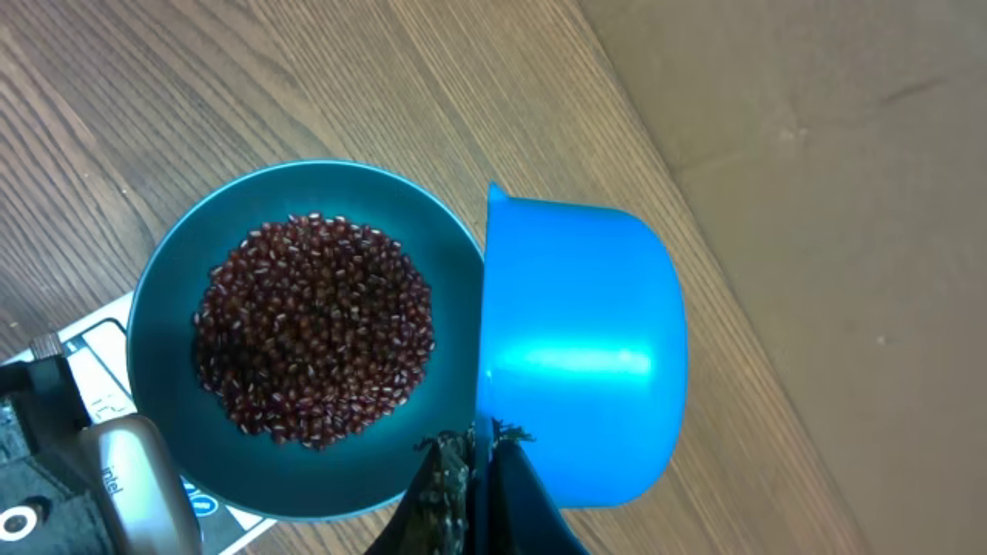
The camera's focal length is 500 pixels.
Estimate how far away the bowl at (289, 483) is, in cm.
23.1
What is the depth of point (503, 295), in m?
0.103
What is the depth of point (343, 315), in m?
0.282
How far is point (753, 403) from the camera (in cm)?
49.9
